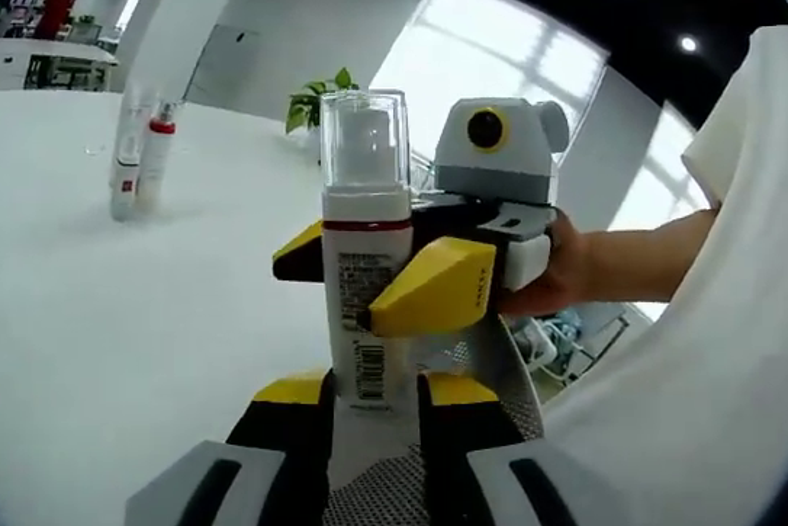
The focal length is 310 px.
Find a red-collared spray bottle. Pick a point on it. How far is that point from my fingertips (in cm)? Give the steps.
Where the fingertips would meet: at (366, 349), depth ≈ 12.4 cm
Red-collared spray bottle: at (363, 124), depth ≈ 8.8 cm
Ahead = object depth - fingertip depth = 8.8 - 12.4 = -3.6 cm
Right of the fingertips ≈ 0.0 cm
Down from the fingertips ≈ -8.2 cm
Distance = √(ahead² + right² + down²) = √((-3.6)² + 0.0² + (-8.2)²) = 9.0 cm
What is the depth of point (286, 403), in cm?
8.2
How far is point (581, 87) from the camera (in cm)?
201.4
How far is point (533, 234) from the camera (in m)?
0.114
